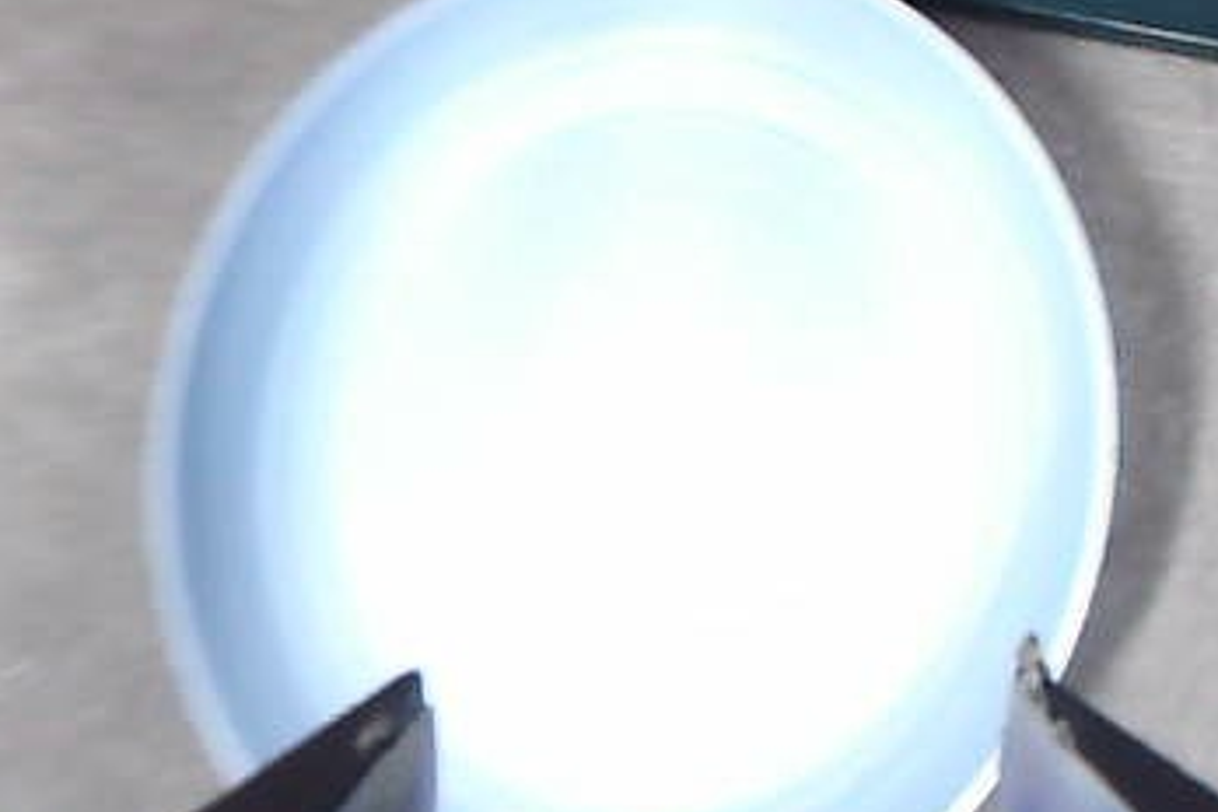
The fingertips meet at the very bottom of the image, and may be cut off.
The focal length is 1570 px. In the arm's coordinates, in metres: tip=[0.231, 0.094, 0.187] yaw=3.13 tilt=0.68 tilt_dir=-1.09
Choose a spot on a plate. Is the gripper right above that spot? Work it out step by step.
Plate: pixel (624, 449)
Spot straight below the gripper: (1062, 772)
Offset right in the picture: about -0.086 m
Offset up in the picture: about 0.062 m
Picture right, in the arm's axes = (cos(yaw), sin(yaw)) = (cos(3.13), sin(3.13)) = (-1.000, 0.012)
Picture up, in the arm's axes = (-sin(yaw), cos(yaw)) = (-0.012, -1.000)
Move = offset right * picture right + offset up * picture up = -0.086 * (-1.000, 0.012) + 0.062 * (-0.012, -1.000) = (0.085, -0.063) m
New position = tip + move = (0.231, 0.094) + (0.085, -0.063) = (0.316, 0.031) m
Distance to move = sqrt(0.085^2 + (-0.063)^2) = 0.106 m
Lined up (within 0.02 m)? 0.106 >= 0.02, so no
